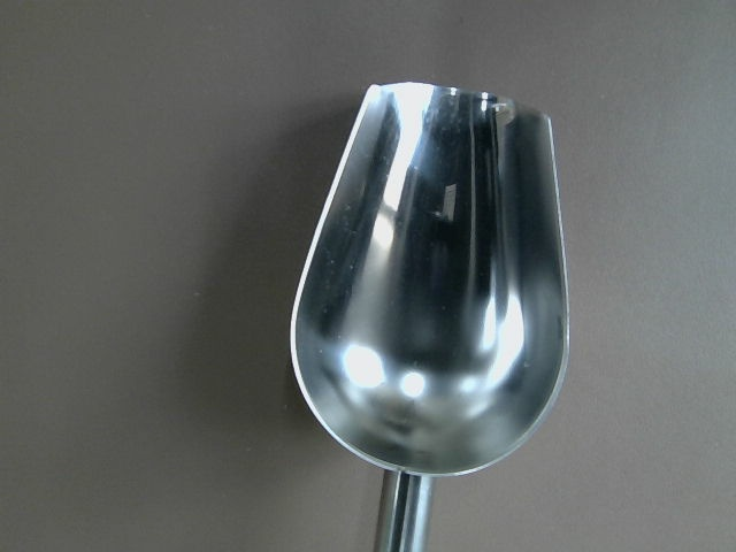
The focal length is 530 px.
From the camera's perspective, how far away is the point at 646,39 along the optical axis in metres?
0.217

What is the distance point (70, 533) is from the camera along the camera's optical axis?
0.751 feet

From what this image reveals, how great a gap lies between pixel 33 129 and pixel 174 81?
2.39 inches

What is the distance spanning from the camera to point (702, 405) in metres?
0.229

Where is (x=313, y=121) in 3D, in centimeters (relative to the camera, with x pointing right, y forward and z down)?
(-2.3, 21.7, -6.3)

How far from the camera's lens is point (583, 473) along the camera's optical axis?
0.755ft

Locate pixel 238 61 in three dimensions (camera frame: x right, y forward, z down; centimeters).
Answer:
(-5.3, 21.5, -8.6)

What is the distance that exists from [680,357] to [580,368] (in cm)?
4.3

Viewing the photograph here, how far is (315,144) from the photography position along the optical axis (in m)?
0.218

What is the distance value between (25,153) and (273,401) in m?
0.144

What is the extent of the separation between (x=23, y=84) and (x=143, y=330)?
111mm

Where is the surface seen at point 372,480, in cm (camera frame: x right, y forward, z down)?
(0.1, 22.9, 8.9)

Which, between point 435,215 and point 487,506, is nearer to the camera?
point 435,215

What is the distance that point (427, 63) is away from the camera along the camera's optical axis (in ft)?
0.710

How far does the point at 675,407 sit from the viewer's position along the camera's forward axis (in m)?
0.229

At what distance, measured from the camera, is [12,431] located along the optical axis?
22.5cm

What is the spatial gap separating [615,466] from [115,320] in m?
0.223

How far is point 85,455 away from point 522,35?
254 mm

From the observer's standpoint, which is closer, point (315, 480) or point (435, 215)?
point (435, 215)

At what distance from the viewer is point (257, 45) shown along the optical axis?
0.215 m
